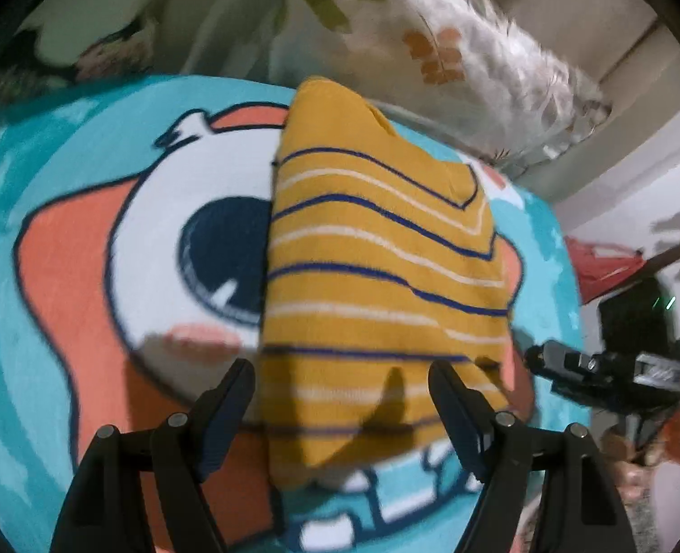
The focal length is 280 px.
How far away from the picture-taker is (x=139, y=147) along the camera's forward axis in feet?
0.526

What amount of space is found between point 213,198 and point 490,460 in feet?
0.665

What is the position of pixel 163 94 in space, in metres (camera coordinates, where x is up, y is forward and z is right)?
(0.178, 0.185, -0.171)

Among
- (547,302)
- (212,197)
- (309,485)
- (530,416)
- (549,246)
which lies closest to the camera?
(309,485)

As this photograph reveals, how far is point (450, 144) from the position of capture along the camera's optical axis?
337 millimetres

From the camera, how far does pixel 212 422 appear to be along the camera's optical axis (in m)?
0.071

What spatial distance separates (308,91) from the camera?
20.8 cm

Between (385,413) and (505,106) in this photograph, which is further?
(505,106)

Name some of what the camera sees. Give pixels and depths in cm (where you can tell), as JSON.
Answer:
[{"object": "yellow striped garment", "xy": [378, 266], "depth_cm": 14.6}, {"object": "round cartoon-fish rug", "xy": [76, 266]}]

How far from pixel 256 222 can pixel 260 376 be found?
0.101 m

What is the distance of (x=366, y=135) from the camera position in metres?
0.194

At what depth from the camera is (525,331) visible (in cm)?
27.2

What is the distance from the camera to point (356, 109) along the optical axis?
21.6 centimetres

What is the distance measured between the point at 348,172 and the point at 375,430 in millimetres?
146

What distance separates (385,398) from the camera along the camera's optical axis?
0.128 m

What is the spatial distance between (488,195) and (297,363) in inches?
13.43

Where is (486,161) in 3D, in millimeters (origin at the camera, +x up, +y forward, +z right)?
(185, 374, 231)
